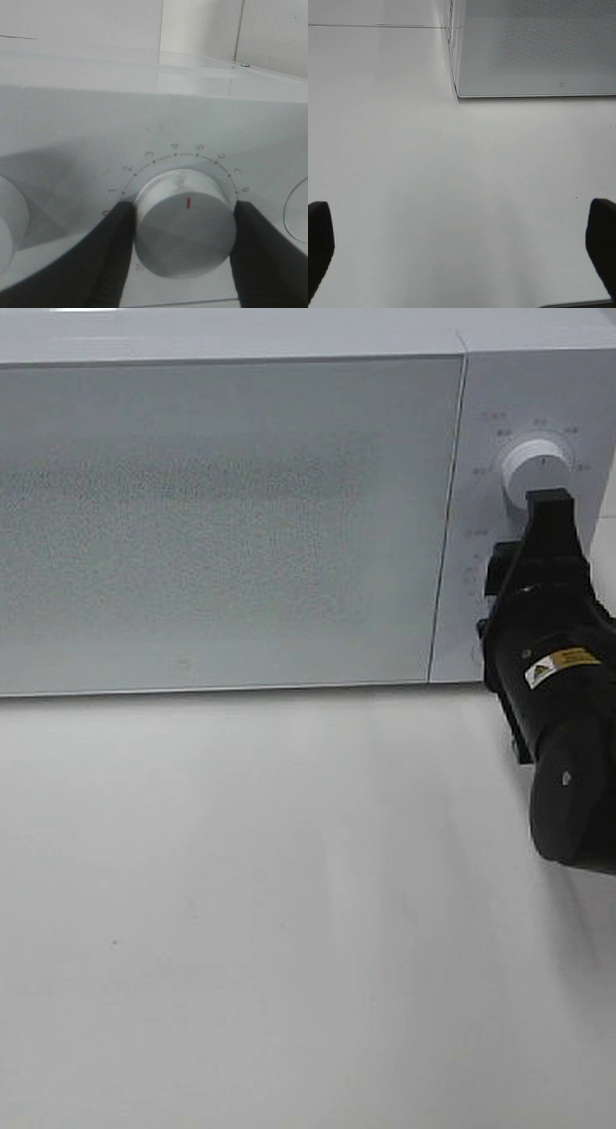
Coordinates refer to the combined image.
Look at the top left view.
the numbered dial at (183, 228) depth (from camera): 10.9 centimeters
